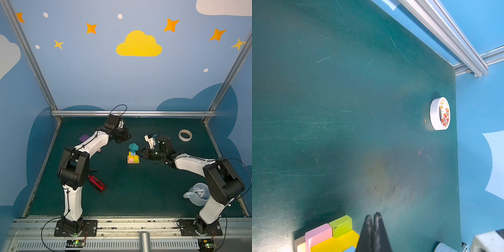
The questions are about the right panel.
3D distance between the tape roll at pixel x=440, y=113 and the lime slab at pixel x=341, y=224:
393 mm
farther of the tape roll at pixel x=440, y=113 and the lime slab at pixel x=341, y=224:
The tape roll
